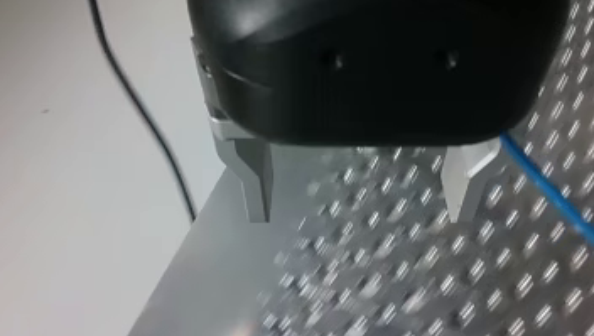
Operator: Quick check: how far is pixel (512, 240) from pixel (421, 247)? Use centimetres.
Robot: Best guess: 4.1 cm.
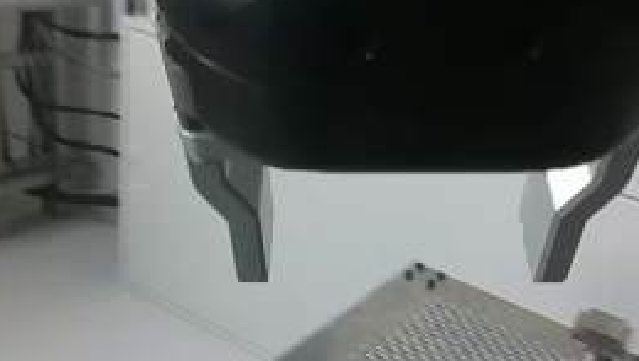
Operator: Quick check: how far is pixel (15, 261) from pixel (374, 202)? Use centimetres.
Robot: Best guess: 110.8 cm.
